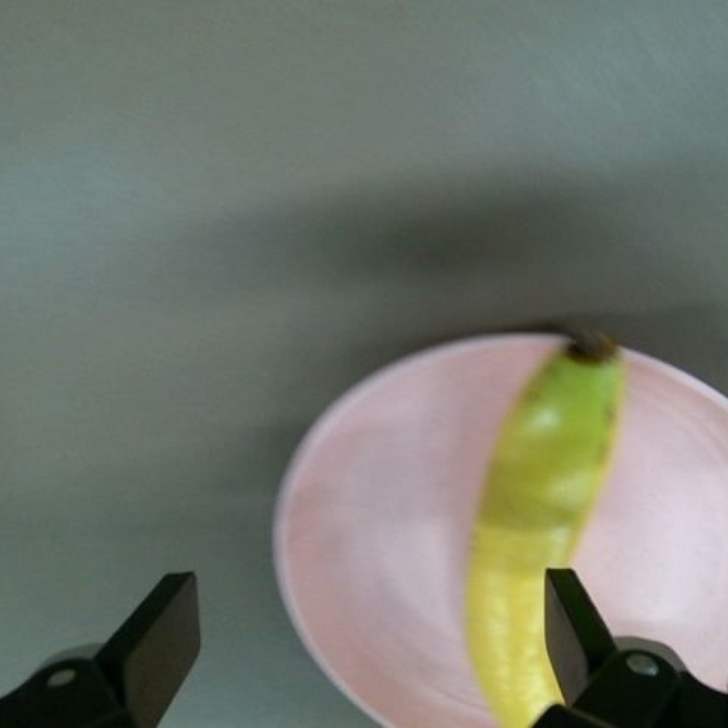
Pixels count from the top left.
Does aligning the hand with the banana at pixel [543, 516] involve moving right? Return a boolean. true
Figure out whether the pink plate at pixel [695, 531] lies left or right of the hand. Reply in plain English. To center on the pink plate at pixel [695, 531], the arm must translate right.
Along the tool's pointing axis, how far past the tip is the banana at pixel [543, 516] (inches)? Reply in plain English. Along the gripper's pointing direction, the banana at pixel [543, 516] lies ahead of the fingertips by 1.2 in.
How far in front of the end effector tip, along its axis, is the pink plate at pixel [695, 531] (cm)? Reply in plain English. For the fingertips to be even with the pink plate at pixel [695, 531], the arm must advance 5.3 cm.
